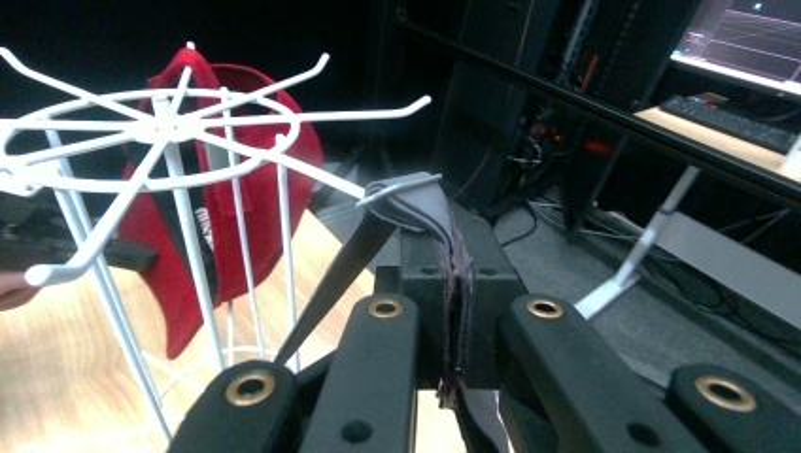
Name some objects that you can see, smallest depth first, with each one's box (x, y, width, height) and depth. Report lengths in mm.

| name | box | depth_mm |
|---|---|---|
| desk | [0, 213, 461, 240] | 462 |
| black keyboard | [659, 96, 138, 59] | 1006 |
| computer monitor | [671, 0, 130, 100] | 1072 |
| desk | [576, 108, 225, 220] | 1247 |

